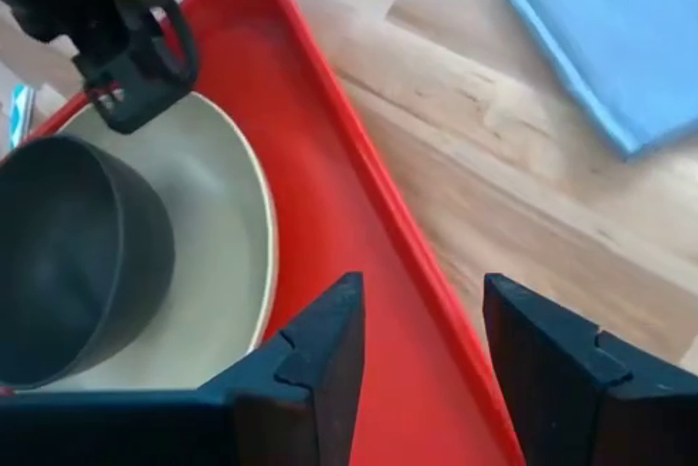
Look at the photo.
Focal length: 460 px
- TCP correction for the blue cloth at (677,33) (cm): 13.3 right / 5.8 up
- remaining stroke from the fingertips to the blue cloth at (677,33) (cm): 14.8
